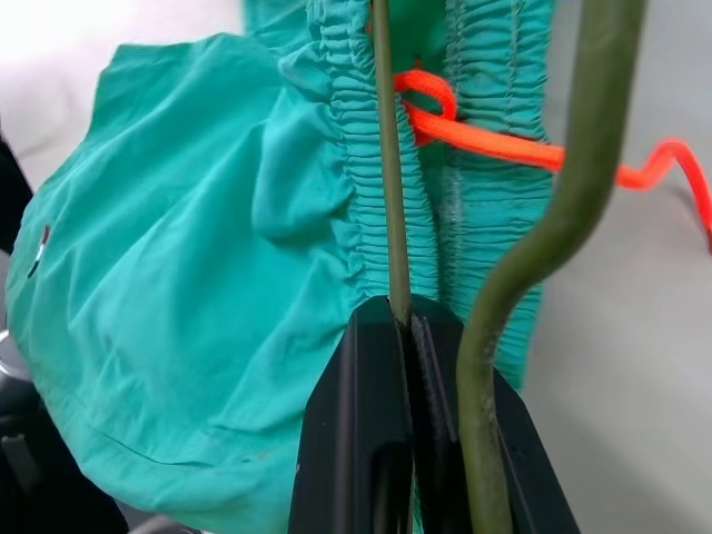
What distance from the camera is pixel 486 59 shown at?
0.317 ft

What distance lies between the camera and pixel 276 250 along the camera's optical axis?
0.14 metres

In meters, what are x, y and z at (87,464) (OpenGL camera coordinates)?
(-0.089, -0.066, -0.146)

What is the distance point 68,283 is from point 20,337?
0.04 metres

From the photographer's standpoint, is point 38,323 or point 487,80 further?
point 38,323

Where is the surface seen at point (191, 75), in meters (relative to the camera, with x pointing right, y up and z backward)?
(-0.075, 0.089, -0.201)

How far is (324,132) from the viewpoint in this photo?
12.0cm

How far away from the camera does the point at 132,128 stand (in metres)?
0.20

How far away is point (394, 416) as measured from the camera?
0.06m

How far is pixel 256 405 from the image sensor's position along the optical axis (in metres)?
0.12

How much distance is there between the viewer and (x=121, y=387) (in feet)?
0.50

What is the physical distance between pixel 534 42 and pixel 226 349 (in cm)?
11.2

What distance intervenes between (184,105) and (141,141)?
0.083 ft

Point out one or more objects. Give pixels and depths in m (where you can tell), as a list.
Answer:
- thicker olive wire (590, 132)
- orange tag (478, 132): 0.096 m

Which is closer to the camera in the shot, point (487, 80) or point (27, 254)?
point (487, 80)

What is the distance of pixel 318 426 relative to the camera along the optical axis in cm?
6.1

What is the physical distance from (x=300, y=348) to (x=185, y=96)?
0.14m
